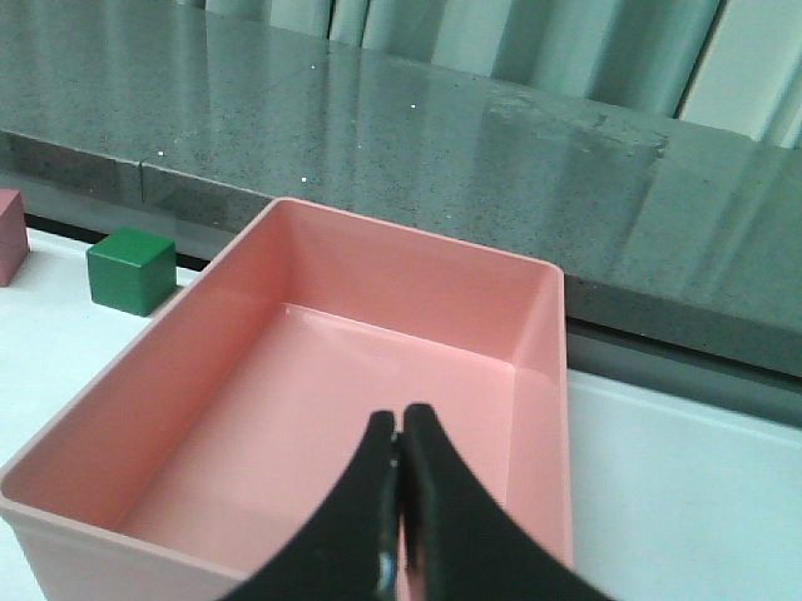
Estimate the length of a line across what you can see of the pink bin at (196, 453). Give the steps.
Physical size: about 26.7 cm
Opposite edges: (67, 405), (564, 389)
Size in the image = sqrt((564 - 67)^2 + (405 - 389)^2) = 497 px
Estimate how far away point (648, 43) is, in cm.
101.6
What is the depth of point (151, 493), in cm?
36.8
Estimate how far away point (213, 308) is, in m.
0.416
